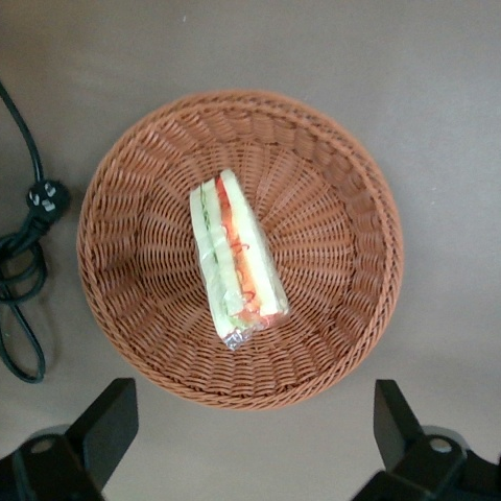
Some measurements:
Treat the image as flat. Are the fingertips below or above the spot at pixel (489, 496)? Above.
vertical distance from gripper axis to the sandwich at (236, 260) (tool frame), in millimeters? Up: 24 mm.
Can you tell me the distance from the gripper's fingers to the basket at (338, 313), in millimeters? 252 mm.
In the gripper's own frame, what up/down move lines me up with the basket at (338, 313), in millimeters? Down: 46 mm.
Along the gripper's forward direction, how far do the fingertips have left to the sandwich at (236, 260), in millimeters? 156 mm.
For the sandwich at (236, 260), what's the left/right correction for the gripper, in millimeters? Left: 27 mm.
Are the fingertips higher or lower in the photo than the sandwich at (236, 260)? Lower.
